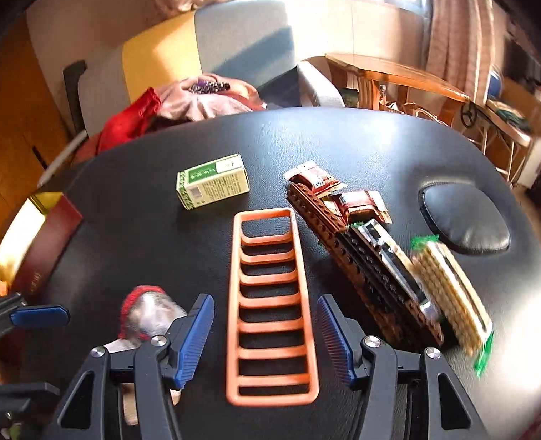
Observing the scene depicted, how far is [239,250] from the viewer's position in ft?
0.564

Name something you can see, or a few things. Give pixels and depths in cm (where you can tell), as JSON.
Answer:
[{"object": "orange plastic rack", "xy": [271, 304], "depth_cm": 14.7}, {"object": "small green-and-cream cardboard box", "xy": [212, 180], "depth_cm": 20.9}, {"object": "oval padded dimple", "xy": [465, 222]}]

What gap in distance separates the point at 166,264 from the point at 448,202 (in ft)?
1.035

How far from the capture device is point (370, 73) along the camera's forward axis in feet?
1.752

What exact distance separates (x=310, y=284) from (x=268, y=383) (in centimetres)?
8.0

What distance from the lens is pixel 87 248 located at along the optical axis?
21.0cm

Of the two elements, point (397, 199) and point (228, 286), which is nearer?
point (228, 286)

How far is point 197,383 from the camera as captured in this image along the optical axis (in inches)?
4.52

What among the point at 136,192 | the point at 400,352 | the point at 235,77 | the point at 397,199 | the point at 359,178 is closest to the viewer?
the point at 400,352

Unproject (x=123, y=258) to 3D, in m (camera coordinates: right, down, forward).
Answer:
(-0.157, 0.037, 0.194)

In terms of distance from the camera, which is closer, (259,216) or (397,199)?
(259,216)

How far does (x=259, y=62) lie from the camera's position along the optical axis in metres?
0.704

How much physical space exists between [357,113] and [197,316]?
1.316 ft

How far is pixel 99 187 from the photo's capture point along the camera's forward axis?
0.303 m

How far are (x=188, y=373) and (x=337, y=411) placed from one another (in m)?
0.102

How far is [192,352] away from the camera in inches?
2.90

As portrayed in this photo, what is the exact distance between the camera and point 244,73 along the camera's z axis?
0.733 meters

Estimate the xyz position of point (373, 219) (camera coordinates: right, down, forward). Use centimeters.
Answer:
(8.4, -0.2, 16.7)
